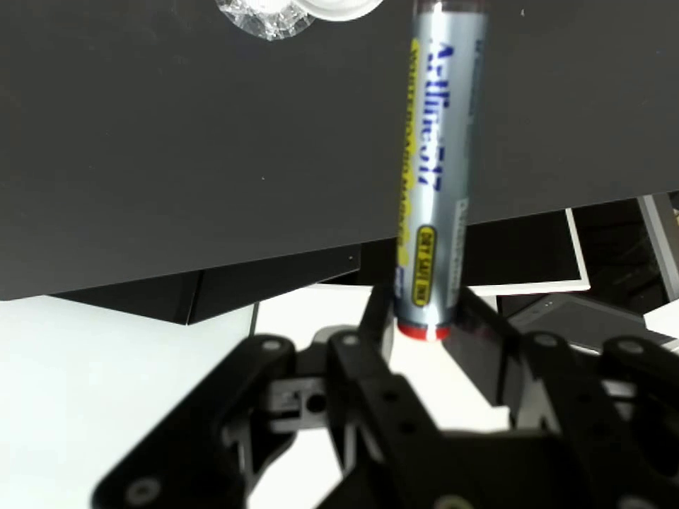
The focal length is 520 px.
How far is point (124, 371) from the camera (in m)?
1.089
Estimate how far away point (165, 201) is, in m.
0.545
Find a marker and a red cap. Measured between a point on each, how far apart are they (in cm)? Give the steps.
Marker: pixel (441, 220), depth ≈ 14.2 cm
Red cap: pixel (438, 336), depth ≈ 15.7 cm
Offset across the image ≈ 3.4 cm
Depth offset = 15.7 − 14.2 = 1.5 cm
Total distance = √(offset across the image² + depth offset²) = √(3.4² + 1.5²) = 3.7 cm
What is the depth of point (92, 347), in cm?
105.8
